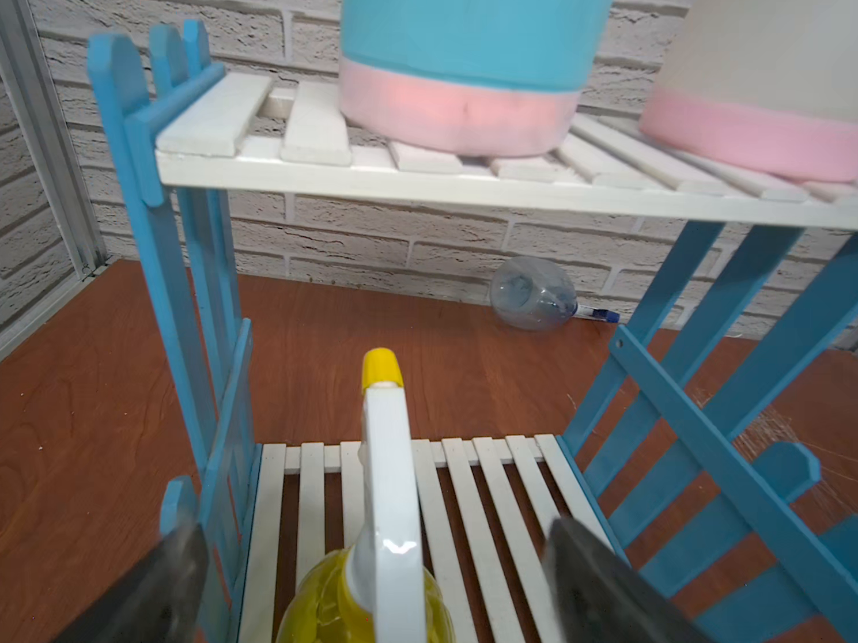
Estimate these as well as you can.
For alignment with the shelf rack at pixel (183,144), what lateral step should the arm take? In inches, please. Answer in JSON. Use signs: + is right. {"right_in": -2.0}
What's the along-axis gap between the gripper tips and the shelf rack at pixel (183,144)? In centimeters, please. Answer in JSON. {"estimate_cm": 4.7}
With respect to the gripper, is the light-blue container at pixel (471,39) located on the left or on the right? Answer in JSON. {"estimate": "right"}
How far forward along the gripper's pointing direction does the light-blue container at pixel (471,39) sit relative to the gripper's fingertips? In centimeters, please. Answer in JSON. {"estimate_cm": 5.5}
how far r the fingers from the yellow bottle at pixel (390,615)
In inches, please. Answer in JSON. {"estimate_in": 0.9}
